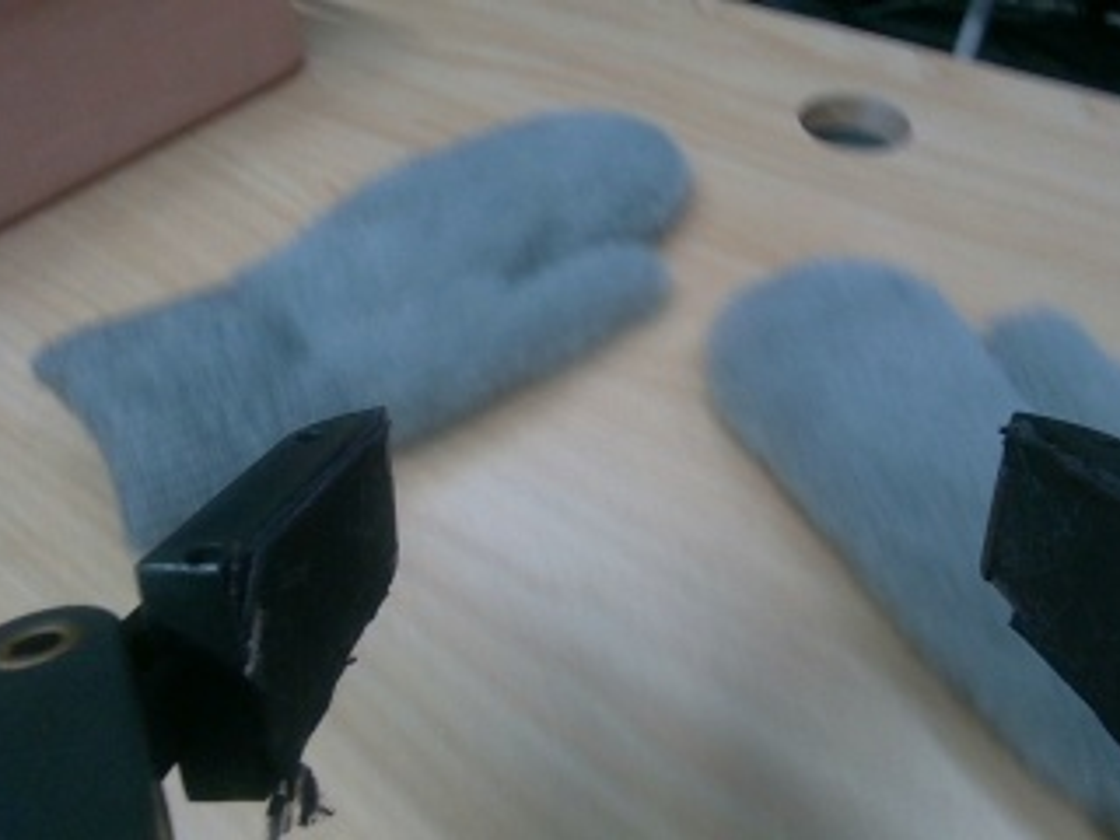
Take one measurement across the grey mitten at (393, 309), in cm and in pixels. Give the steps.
Real size ~ 21.0 cm
Edge pixels: (105, 454), (684, 165)
Apparent size = sqrt((684 - 105)**2 + (454 - 165)**2) = 647 px
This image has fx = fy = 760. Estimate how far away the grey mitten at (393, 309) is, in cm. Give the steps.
Distance = focal length * real size / apparent size = 760 * 21.0 / 647 = 24.7 cm
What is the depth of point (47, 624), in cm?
6.2
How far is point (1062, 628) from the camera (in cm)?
8.1
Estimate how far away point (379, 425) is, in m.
0.090
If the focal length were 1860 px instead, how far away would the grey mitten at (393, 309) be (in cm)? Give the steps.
Distance = focal length * real size / apparent size = 1860 * 21.0 / 647 = 60.4 cm
